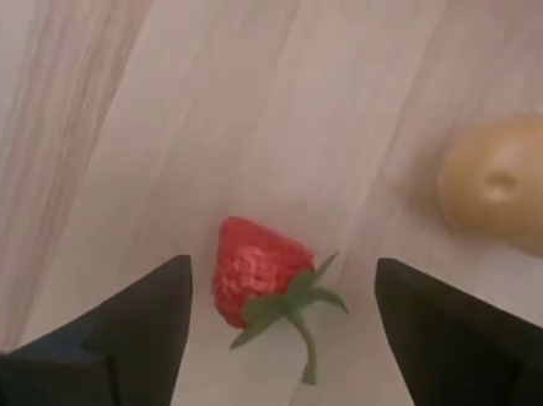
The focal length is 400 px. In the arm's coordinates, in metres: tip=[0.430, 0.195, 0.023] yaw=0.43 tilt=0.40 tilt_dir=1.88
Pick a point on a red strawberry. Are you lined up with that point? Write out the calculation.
Red strawberry: pixel (251, 272)
Spot straight below the gripper: (282, 284)
Error right in the image ~ -0.009 m
Error up in the image ~ 0.003 m
Image right, in the arm's axes = (cos(yaw), sin(yaw)) = (cos(0.43), sin(0.43)) = (0.909, 0.417)
Image up, in the arm's axes = (-sin(yaw), cos(yaw)) = (-0.417, 0.909)
Move = error right * image right + error up * image up = -0.009 * (0.909, 0.417) + 0.003 * (-0.417, 0.909) = (-0.009, -0.001) m
New position = tip + move = (0.430, 0.195) + (-0.009, -0.001) = (0.421, 0.194) m
Length of the move = sqrt((-0.009)**2 + (-0.001)**2) = 0.009 m
Lined up (within 0.02 m)? 0.009 < 0.02, so yes
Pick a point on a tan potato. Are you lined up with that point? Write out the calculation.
Tan potato: pixel (537, 184)
Spot straight below the gripper: (282, 284)
Error right in the image ~ 0.070 m
Error up in the image ~ 0.028 m
Image right, in the arm's axes = (cos(yaw), sin(yaw)) = (cos(0.43), sin(0.43)) = (0.909, 0.417)
Image up, in the arm's axes = (-sin(yaw), cos(yaw)) = (-0.417, 0.909)
Move = error right * image right + error up * image up = 0.070 * (0.909, 0.417) + 0.028 * (-0.417, 0.909) = (0.052, 0.055) m
New position = tip + move = (0.430, 0.195) + (0.052, 0.055) = (0.482, 0.250) m
Length of the move = sqrt(0.052**2 + 0.055**2) = 0.076 m
Lined up (within 0.02 m)? 0.076 >= 0.02, so no
